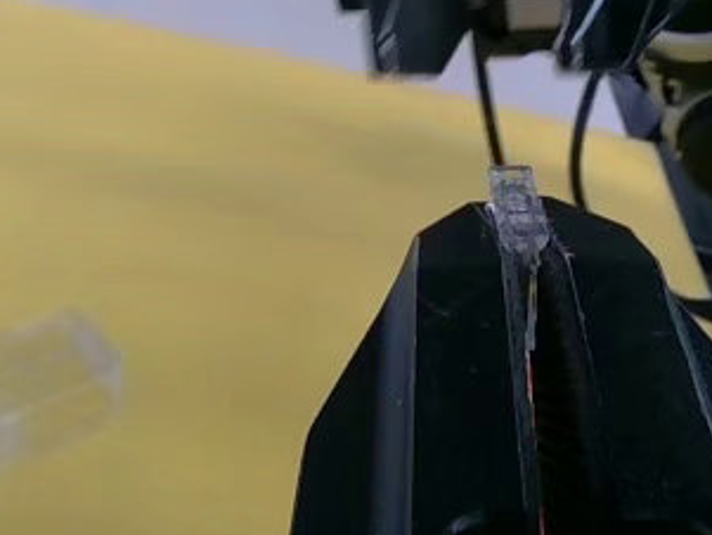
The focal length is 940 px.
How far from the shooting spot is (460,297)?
7.5 cm

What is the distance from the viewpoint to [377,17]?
16.1 cm

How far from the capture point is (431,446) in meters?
0.063

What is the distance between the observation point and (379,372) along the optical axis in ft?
0.232

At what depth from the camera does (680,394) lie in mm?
65

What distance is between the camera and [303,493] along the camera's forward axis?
6.7cm

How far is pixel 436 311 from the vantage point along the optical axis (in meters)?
0.073

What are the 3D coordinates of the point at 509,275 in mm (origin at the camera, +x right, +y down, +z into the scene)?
(13, 1, 79)

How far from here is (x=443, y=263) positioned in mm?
80

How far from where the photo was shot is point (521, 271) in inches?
3.16
